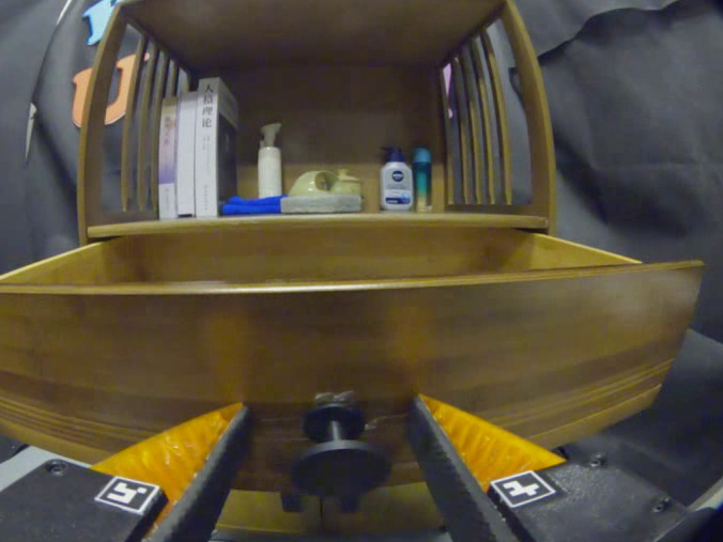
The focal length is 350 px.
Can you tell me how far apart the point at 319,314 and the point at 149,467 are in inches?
3.54

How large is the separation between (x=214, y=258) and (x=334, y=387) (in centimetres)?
27.6

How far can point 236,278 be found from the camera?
37.0 centimetres

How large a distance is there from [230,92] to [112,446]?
65.4 centimetres

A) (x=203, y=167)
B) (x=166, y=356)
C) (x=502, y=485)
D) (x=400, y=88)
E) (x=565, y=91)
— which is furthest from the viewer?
(x=565, y=91)

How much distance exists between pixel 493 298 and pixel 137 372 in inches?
6.31

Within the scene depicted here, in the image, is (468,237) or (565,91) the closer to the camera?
(468,237)

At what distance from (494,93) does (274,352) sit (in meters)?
0.520

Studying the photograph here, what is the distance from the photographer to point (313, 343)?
0.131 metres

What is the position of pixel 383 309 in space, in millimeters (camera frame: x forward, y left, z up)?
(132, -9, -17)

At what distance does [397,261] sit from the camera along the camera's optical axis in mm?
393

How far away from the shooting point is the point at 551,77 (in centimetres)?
82.0

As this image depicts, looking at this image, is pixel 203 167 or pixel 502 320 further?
pixel 203 167

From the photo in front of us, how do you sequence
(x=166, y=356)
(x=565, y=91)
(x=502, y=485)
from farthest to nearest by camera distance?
(x=565, y=91)
(x=166, y=356)
(x=502, y=485)

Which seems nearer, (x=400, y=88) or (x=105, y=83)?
(x=105, y=83)

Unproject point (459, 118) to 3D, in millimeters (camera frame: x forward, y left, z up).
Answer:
(563, -189, 323)

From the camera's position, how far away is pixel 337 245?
375 mm

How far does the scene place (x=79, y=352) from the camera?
116 millimetres

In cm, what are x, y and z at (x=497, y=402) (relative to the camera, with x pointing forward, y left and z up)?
(15.6, -7.2, -7.7)

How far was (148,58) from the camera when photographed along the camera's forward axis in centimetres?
38.5

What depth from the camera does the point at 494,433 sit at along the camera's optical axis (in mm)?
107

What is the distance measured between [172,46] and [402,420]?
27.34 inches

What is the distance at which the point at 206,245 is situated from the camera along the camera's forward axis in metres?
0.352
